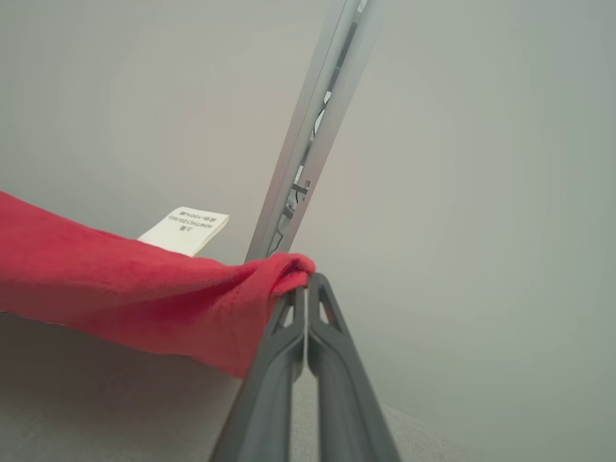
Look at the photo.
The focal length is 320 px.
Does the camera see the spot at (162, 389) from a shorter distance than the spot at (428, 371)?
yes
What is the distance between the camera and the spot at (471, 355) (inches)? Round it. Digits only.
20
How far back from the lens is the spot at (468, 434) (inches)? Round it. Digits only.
21
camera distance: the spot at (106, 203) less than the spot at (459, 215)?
no
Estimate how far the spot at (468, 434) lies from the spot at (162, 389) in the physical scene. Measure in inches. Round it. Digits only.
22
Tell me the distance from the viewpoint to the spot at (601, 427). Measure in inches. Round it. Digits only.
19
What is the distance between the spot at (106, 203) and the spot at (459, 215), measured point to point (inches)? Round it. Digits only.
24
